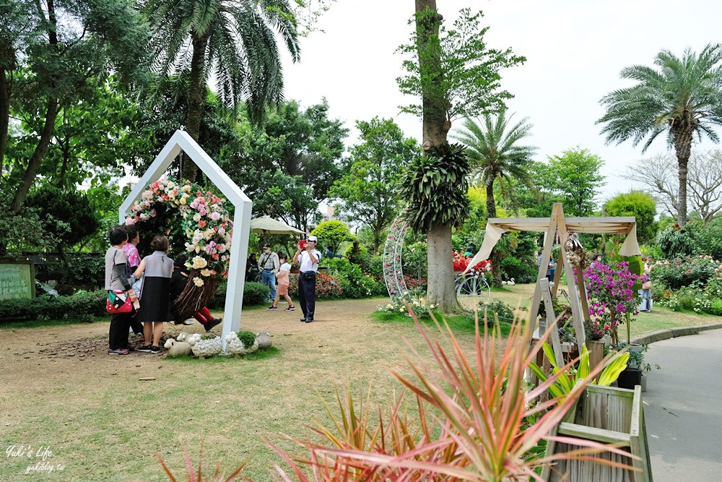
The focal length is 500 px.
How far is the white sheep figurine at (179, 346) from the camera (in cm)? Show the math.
Opposite edges: (164, 347), (191, 347)
Real size ≈ 37.2 cm
Size in pixels = 191 - 164 = 27 px
Distance from the camera = focal length · real size / size in pixels = 500 · 37.2 / 27 = 688.9 cm
